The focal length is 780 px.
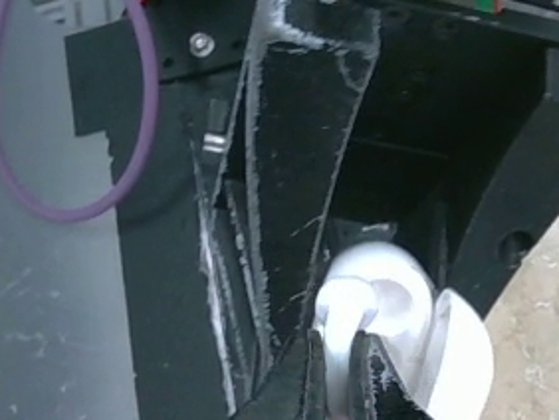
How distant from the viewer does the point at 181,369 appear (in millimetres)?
395

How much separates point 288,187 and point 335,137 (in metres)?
0.016

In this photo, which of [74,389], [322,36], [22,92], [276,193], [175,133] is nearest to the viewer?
[322,36]

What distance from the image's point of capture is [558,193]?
158 mm

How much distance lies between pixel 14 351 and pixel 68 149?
0.377 ft

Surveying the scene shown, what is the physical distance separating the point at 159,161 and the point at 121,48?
0.075 metres

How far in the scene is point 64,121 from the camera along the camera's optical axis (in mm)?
457

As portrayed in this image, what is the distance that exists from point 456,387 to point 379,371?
0.047m

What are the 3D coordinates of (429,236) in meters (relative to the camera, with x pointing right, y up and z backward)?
(0.036, -0.006, -0.185)

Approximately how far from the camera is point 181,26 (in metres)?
0.449

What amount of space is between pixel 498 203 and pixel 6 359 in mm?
332

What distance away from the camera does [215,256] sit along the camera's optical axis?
1.342ft

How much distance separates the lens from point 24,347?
420mm

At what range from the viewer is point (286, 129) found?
0.151m

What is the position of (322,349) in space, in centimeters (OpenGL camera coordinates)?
(0.7, -2.4, -13.1)

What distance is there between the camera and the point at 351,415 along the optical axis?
0.097 metres

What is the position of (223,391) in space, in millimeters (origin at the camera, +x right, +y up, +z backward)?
(-28, -90, -385)

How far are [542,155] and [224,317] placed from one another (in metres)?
0.267

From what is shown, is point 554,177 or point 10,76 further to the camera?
point 10,76

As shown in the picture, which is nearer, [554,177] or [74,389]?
[554,177]

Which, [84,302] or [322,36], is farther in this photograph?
[84,302]

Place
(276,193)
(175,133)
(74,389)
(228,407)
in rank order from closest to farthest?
(276,193)
(228,407)
(74,389)
(175,133)

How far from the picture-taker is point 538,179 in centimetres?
15.6
